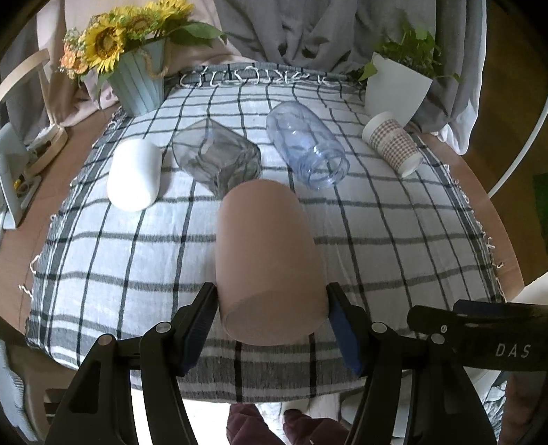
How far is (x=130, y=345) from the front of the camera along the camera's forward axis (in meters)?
0.061

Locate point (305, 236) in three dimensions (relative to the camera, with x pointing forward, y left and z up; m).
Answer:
(0.127, -0.019, -0.008)

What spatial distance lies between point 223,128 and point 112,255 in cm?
19.3

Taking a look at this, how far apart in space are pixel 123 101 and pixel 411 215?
0.572 metres

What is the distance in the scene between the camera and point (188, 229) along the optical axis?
8.34 inches

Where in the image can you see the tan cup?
(266, 259)

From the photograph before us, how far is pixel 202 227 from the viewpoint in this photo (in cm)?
21.4

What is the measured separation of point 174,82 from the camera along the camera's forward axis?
41.5 centimetres

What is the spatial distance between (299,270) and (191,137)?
19.5 cm

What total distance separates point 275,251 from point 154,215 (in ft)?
0.577

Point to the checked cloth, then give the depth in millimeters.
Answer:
[394, 239], 225 millimeters

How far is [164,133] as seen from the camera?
310mm

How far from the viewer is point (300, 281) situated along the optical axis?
10.1 centimetres

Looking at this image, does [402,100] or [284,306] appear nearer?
[284,306]

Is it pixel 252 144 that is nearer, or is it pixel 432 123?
pixel 252 144

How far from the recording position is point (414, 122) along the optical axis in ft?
1.400

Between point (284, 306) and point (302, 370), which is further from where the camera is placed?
point (302, 370)

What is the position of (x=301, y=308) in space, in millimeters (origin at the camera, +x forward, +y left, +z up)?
(99, -14, -43)

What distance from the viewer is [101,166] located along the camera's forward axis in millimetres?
262
